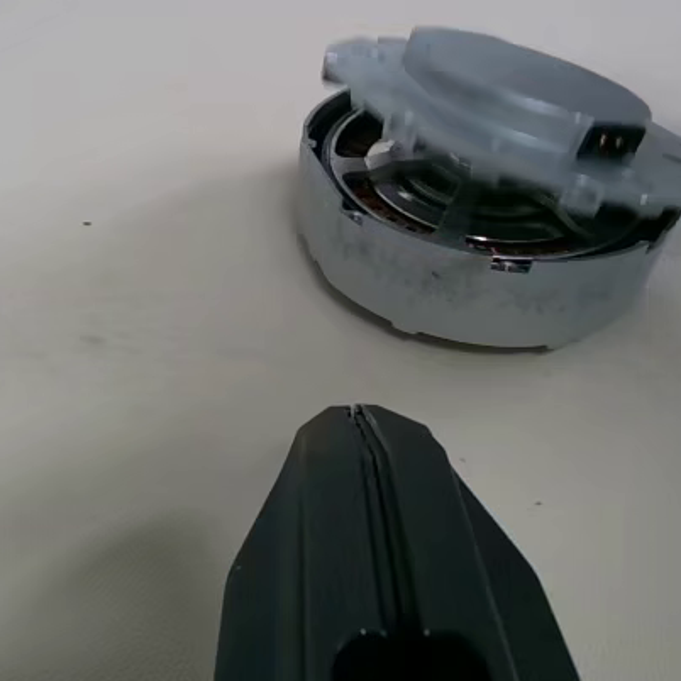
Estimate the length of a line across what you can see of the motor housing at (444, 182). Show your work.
Physical size ≈ 8.8 cm
Edge pixels: (302, 135), (659, 254)
Size in the image = √((659 - 302)² + (254 - 135)²) = 376 px
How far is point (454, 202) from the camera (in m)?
0.15
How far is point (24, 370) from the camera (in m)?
0.14
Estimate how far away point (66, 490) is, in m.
0.12
